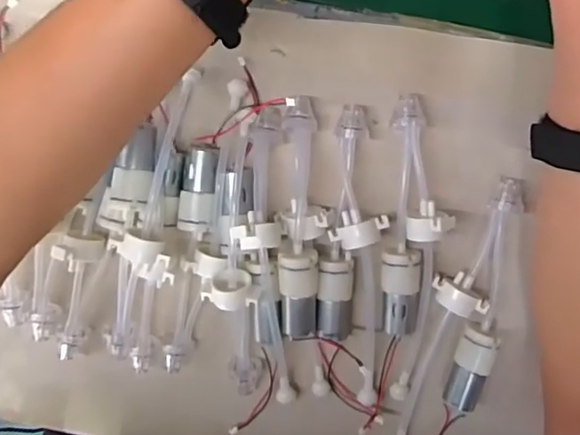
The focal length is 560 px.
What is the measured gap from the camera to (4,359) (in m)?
0.439

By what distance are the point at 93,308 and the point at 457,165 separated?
0.283m

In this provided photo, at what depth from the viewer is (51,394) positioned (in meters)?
0.439

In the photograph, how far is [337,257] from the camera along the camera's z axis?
393mm

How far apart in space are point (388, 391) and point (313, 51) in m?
0.248

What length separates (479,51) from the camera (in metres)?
0.374

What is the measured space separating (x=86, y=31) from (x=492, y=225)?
0.277 meters

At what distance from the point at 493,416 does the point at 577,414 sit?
95 millimetres

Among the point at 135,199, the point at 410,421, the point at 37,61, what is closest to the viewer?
the point at 37,61

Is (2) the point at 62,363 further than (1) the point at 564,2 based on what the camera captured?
Yes

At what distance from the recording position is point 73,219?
1.358ft

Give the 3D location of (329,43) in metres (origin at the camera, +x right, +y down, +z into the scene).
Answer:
(0.027, -0.120, 0.386)

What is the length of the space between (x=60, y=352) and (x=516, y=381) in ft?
1.112

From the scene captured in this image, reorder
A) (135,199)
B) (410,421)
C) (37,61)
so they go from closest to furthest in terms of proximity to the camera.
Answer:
(37,61) < (135,199) < (410,421)

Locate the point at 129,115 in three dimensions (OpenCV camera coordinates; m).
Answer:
(-0.081, -0.051, 0.286)

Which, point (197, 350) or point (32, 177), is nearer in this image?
point (32, 177)

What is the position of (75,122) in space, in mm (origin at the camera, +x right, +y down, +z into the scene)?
(-100, -45, 266)

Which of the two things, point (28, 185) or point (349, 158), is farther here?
point (349, 158)

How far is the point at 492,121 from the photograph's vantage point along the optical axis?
14.95 inches

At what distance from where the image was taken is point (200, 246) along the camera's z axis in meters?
0.397

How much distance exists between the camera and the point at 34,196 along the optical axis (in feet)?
0.888

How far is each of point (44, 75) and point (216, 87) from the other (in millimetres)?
153

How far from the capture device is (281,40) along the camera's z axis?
38.8 cm
